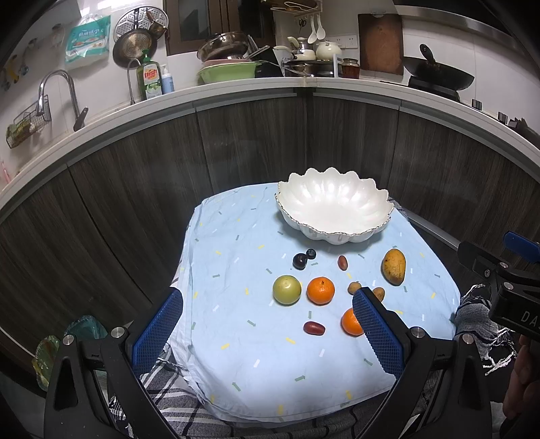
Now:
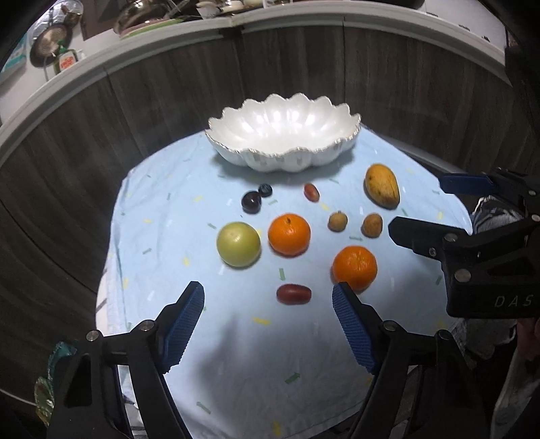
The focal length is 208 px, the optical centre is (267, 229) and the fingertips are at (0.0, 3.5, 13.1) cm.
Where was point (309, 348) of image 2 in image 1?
[315, 363]
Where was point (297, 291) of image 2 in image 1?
[316, 327]
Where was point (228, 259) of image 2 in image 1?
[278, 298]
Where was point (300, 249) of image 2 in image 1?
[325, 301]
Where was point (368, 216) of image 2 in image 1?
[376, 288]
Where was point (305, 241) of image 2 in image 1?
[329, 297]
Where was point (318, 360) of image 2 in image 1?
[319, 372]
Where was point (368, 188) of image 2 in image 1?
[383, 267]
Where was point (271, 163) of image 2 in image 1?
[319, 236]
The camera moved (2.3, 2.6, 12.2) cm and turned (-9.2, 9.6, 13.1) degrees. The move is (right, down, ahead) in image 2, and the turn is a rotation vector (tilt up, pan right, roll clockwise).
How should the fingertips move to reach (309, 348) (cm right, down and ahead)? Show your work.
Same point in image 1: (315, 363)
Lens distortion: too large to triangulate
Depth ≈ 16.3 cm
Right of the camera ≈ 3.8 cm
Down from the camera ≈ 10.7 cm
From the fingertips = (right, down, depth) − fingertips = (3.8, 10.7, 16.3) − (0.0, 3.5, 13.1) = (3.8, 7.2, 3.2) cm
If I closed now, would that point be between the fingertips? no
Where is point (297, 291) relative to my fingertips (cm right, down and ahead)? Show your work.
Same point in image 1: (316, 327)
Lens distortion: too large to triangulate
Depth ≈ 18.8 cm
Right of the camera ≈ 2.8 cm
Down from the camera ≈ 5.9 cm
From the fingertips = (right, down, depth) − fingertips = (2.8, 5.9, 18.8) − (0.0, 3.5, 13.1) = (2.8, 2.4, 5.7) cm
If I closed now, would that point be between the fingertips? no
